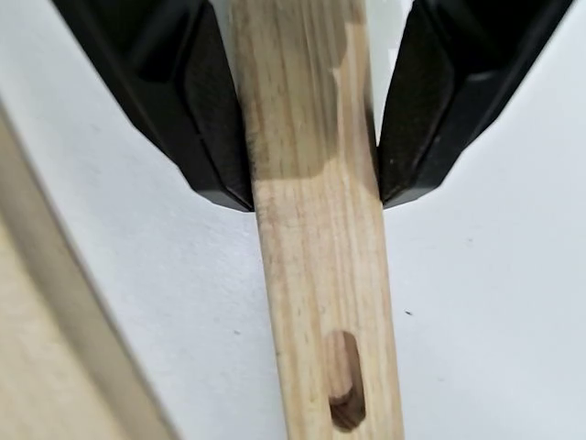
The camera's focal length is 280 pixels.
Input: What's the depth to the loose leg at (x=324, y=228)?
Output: About 0.09 meters
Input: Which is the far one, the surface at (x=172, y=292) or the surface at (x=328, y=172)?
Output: The surface at (x=172, y=292)
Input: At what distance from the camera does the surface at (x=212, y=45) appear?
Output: About 0.07 meters
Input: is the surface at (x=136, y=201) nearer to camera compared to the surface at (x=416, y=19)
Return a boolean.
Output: False
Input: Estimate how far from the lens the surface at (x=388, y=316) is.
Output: About 0.09 meters
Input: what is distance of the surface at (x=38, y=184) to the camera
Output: About 0.10 meters
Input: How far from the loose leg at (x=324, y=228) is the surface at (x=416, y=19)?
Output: About 0.06 meters
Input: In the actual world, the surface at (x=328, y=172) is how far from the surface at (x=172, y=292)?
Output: About 0.08 meters
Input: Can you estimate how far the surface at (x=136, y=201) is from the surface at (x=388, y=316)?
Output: About 0.10 meters
